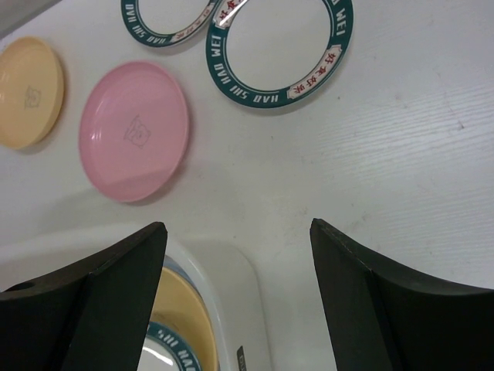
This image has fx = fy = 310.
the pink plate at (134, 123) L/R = Left.
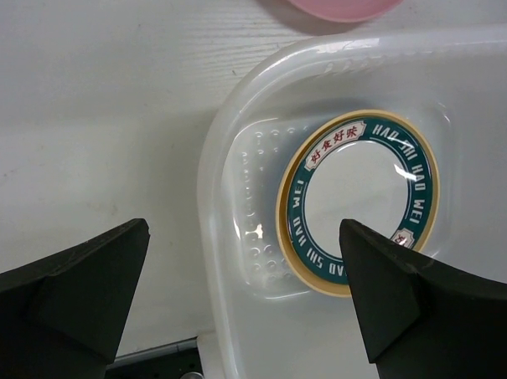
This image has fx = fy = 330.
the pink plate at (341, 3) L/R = Right.
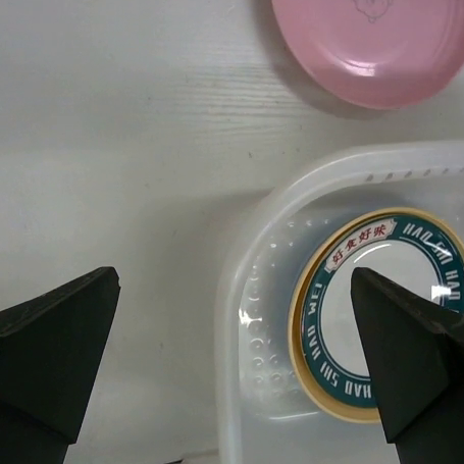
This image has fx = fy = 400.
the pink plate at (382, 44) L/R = Right.
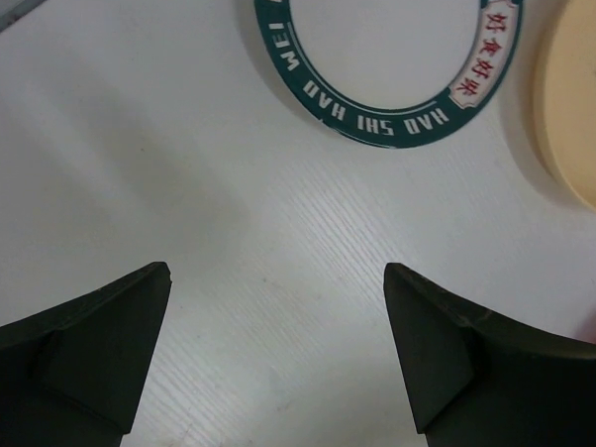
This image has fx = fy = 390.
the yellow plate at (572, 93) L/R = Right.
